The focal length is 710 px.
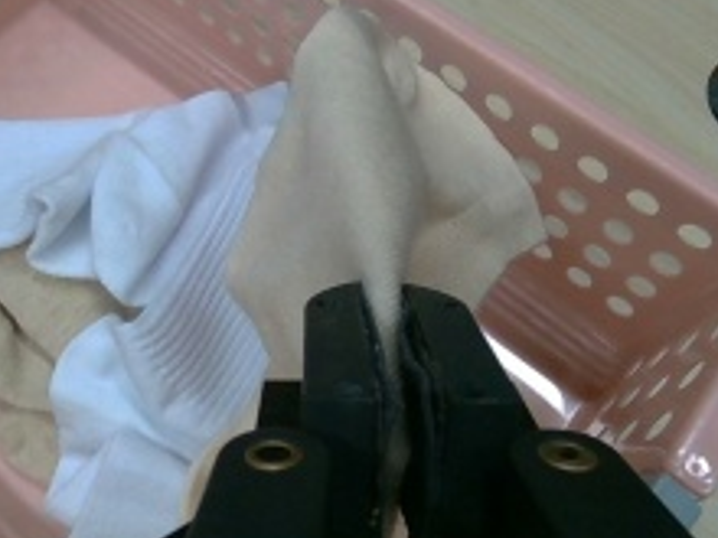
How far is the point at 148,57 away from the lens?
0.922 ft

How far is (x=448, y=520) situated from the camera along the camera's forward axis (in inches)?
3.06

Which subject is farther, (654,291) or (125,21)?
(125,21)

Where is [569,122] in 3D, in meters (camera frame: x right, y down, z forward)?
(0.052, -0.037, 0.183)

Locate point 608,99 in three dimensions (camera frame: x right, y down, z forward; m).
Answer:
(0.096, -0.065, 0.282)

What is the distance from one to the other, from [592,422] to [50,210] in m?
0.175

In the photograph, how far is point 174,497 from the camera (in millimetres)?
196

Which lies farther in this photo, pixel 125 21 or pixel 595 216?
pixel 125 21

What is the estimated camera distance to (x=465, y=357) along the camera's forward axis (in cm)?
8.6

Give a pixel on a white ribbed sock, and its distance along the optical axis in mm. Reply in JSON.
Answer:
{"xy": [102, 236], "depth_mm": 209}

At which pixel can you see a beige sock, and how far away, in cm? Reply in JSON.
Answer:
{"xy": [363, 187], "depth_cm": 11.9}

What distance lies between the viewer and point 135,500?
0.194 metres

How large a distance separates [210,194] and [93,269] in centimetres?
4.5

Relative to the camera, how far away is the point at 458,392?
0.255 feet

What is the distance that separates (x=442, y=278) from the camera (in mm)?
162

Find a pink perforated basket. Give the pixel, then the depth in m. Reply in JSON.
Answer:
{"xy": [673, 236], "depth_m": 0.187}

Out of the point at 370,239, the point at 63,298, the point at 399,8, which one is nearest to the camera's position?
the point at 370,239

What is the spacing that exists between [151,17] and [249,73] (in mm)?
52

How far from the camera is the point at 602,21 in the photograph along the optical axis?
11.69 inches

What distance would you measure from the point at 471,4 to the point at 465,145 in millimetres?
156
